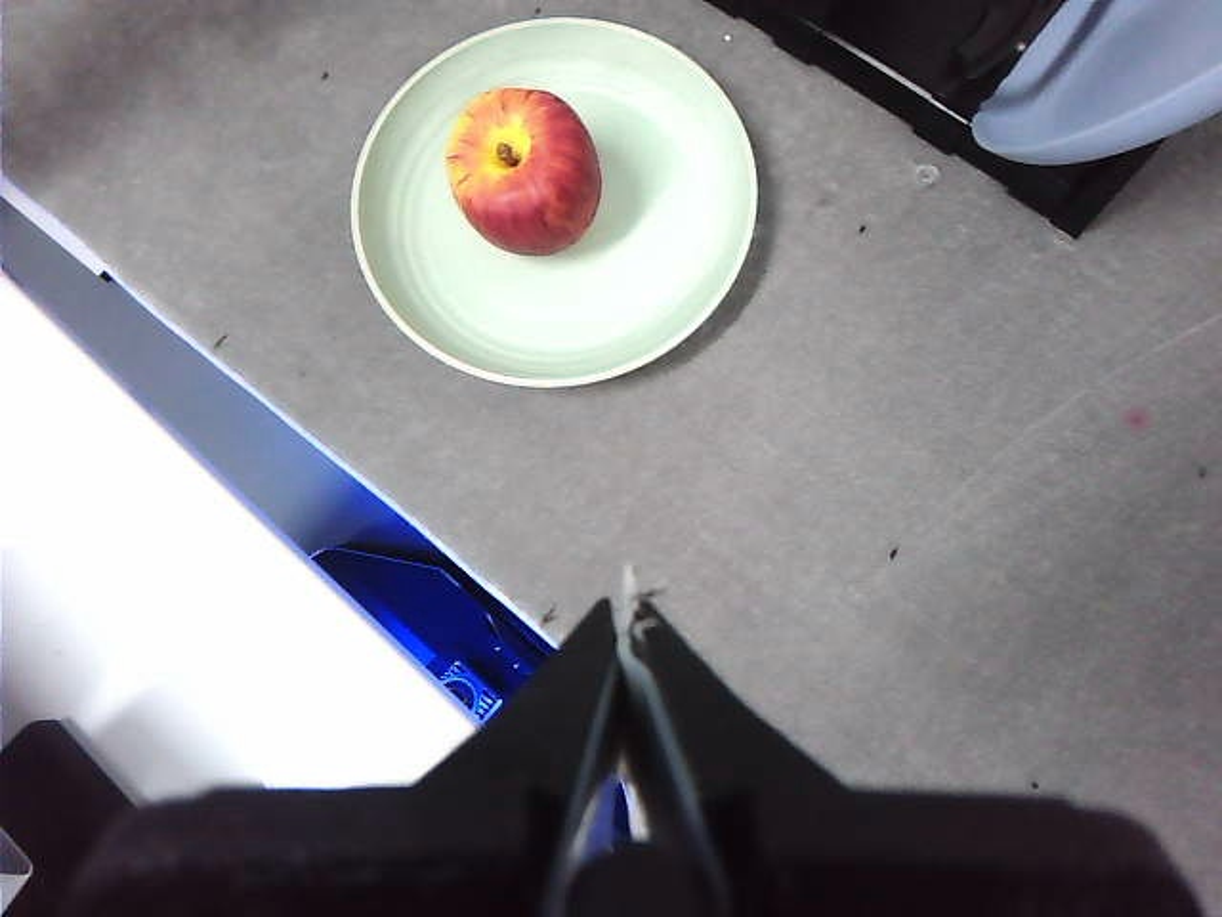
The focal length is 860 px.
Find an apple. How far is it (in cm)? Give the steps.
Position in the image: (524, 172)
Endpoints: (447, 171), (600, 171)
Span in pixels = 600 − 447 = 153 px
Physical span ≈ 6.9 cm
Depth = focal length × physical span / span in pixels = 860 × 6.9 / 153 = 38.8 cm
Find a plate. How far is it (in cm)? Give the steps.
Position in the image: (579, 316)
Endpoints: (358, 251), (751, 153)
Span in pixels = √((751 − 358)² + (251 − 153)²) = 405 px
Physical span ≈ 19.9 cm
Depth = focal length × physical span / span in pixels = 860 × 19.9 / 405 = 42.3 cm
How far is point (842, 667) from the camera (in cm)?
38.8
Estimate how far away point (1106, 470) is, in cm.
40.3
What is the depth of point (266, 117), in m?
0.464
